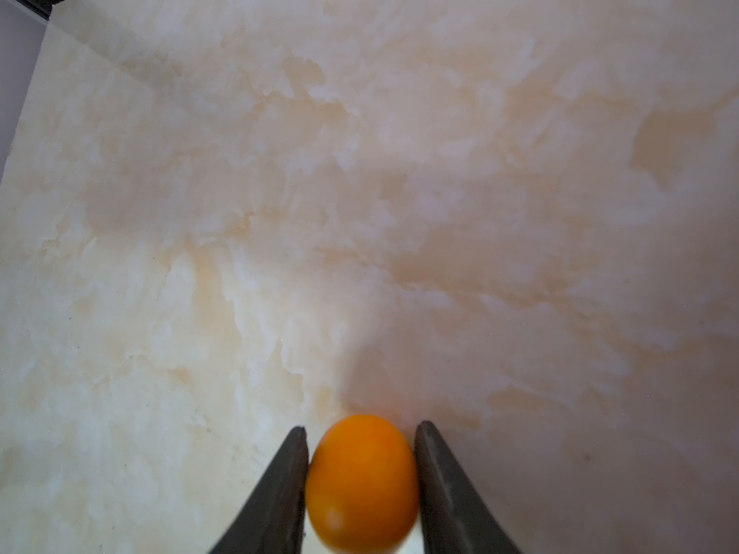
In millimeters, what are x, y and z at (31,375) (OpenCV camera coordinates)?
(-235, 64, 212)

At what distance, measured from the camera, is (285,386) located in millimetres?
124

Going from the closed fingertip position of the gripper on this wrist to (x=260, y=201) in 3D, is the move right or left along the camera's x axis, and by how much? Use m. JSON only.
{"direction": "left", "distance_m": 0.047}

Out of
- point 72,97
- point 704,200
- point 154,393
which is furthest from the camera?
point 72,97

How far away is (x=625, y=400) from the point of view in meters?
0.082

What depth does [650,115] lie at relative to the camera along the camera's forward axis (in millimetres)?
86

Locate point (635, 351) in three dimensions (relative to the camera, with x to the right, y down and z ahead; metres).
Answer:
(0.068, 0.018, 0.082)

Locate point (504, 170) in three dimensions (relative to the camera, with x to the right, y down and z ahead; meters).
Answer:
(0.043, -0.032, 0.100)

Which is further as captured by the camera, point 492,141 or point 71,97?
point 71,97

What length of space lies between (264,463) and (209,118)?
0.163 metres

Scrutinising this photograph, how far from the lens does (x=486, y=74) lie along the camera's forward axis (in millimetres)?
106

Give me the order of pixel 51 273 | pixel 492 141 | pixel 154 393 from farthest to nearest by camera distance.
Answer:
pixel 51 273
pixel 154 393
pixel 492 141

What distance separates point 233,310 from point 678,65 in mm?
171

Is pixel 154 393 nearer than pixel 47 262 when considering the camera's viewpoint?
Yes

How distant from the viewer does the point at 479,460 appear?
9.4cm

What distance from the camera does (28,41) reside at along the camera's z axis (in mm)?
320

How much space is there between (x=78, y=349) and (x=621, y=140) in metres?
0.284

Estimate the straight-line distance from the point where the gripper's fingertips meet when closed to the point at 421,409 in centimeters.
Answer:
2.2

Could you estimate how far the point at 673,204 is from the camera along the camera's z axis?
0.082 meters

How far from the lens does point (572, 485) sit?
0.084 m

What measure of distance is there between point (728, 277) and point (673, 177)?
0.026m

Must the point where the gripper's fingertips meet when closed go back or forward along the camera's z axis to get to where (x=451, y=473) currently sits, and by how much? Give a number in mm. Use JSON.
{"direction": "back", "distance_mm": 23}

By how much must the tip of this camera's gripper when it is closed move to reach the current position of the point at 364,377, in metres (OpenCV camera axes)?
(0.001, -0.013, 0.015)

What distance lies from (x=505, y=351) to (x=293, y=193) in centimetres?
10.1

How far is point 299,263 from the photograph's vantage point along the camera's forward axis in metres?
0.128

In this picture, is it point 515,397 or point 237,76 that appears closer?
point 515,397

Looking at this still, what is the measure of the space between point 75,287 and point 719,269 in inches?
12.13
